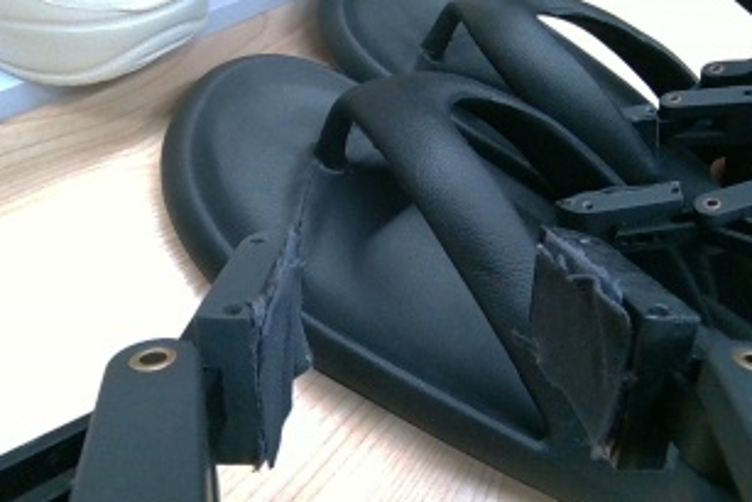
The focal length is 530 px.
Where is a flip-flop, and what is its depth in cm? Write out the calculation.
Location: (319, 160)
Opposite edges: (386, 405), (546, 119)
Apparent size = √((546 - 386)² + (405 - 119)²) = 328 px
True size ≈ 12.0 cm
Depth = focal length × true size / apparent size = 530 × 12.0 / 328 = 19.4 cm
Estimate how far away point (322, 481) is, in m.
0.165
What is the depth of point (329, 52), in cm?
25.2
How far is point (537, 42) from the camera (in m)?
0.202
